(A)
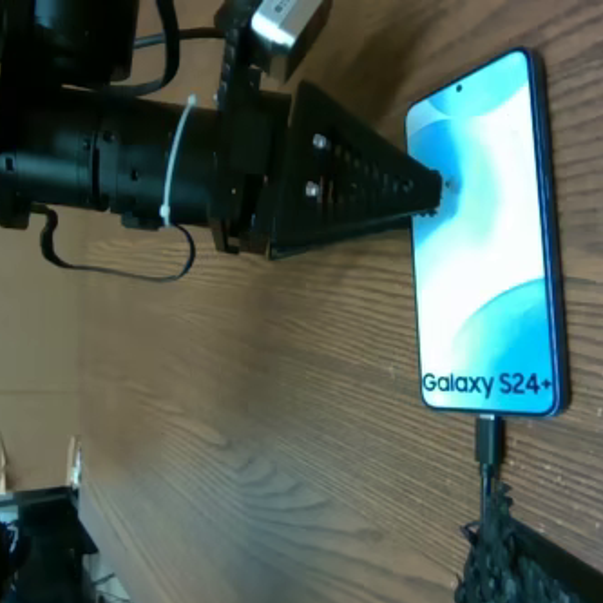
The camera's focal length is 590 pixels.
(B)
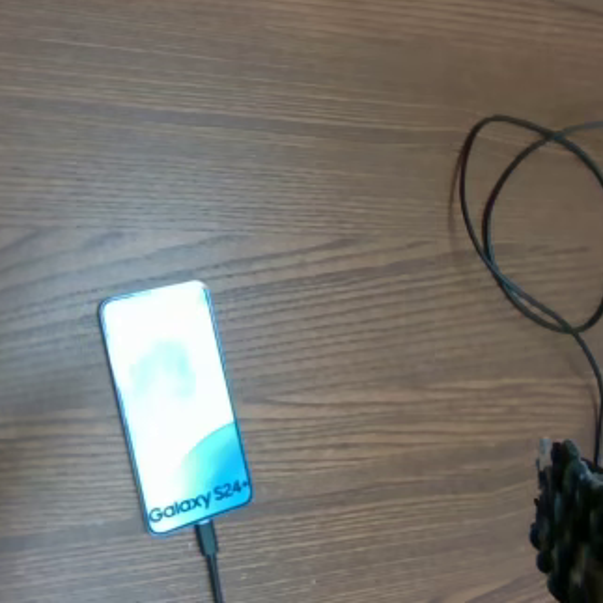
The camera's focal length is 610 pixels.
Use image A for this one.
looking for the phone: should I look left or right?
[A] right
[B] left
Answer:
[A] right
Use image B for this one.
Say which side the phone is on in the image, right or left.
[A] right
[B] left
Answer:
[B] left
